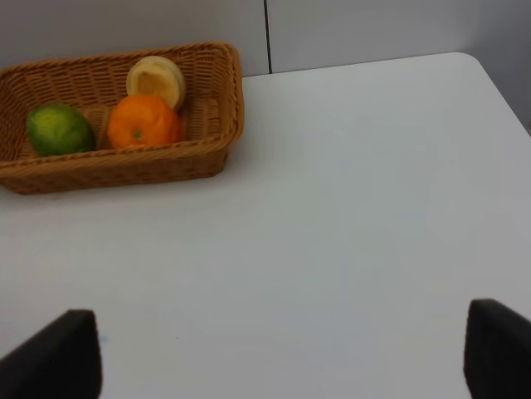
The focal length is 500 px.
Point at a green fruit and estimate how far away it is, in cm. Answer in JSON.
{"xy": [58, 130], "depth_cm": 50.1}
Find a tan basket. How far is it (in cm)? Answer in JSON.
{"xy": [89, 83], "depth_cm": 61.1}
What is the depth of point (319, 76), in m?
0.647
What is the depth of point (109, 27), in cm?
59.4
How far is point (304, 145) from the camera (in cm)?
55.7
